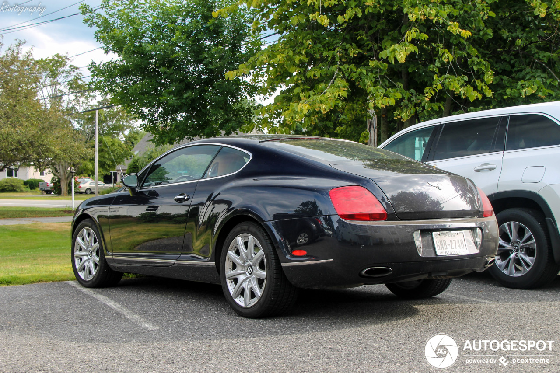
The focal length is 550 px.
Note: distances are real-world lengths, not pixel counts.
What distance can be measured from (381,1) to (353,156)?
567 centimetres

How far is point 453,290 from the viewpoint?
5.56 metres

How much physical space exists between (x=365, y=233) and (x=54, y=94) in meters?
51.2

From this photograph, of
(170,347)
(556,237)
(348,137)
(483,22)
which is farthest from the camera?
(348,137)

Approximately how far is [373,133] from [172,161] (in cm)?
766

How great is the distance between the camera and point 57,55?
45.1 m

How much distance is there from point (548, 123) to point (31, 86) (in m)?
26.7

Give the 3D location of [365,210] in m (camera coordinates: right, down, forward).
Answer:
(0.59, 0.17, 3.82)

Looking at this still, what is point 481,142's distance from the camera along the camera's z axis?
615 cm

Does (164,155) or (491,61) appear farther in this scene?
(491,61)

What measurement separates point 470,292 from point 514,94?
5.13 metres

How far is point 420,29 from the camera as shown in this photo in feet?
32.2

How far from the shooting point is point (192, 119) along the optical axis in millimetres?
15305

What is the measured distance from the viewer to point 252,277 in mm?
4246

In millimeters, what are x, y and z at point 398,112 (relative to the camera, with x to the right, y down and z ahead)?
(2155, -1341, 9969)

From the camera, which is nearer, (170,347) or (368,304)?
(170,347)

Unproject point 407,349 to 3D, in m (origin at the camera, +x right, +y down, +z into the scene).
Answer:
(0.78, 1.00, 3.37)

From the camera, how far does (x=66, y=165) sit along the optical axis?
2201 inches

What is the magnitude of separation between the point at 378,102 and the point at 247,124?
14.7 feet

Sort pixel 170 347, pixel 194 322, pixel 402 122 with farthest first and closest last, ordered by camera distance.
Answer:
pixel 402 122 → pixel 194 322 → pixel 170 347

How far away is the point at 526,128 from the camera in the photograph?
564 centimetres

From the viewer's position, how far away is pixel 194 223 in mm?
4750

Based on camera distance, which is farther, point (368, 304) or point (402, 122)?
point (402, 122)
